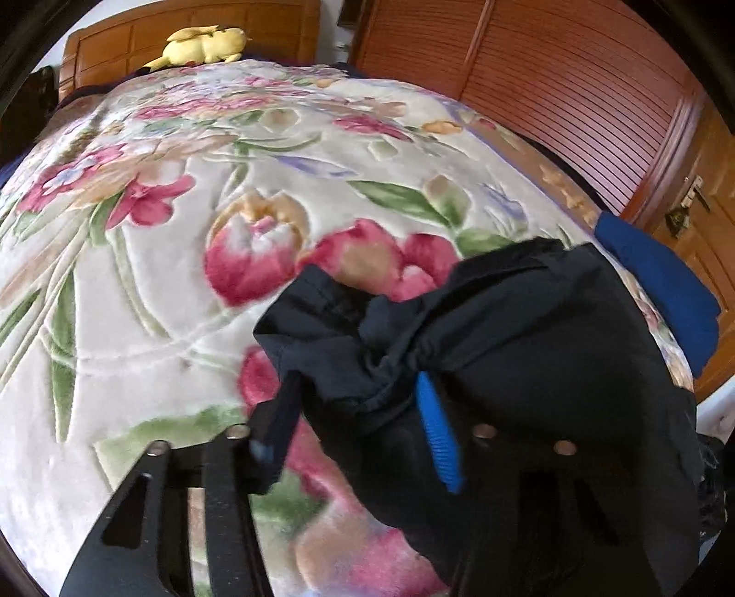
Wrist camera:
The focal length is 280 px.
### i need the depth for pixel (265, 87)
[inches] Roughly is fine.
Around 24 inches

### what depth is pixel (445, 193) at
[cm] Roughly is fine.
Around 32 centimetres

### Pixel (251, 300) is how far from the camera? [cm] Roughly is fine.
Around 17 centimetres

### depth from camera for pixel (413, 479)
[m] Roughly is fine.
Around 0.10 metres

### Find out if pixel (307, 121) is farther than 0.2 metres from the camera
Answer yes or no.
Yes

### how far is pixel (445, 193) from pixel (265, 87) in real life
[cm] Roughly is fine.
Around 70 centimetres

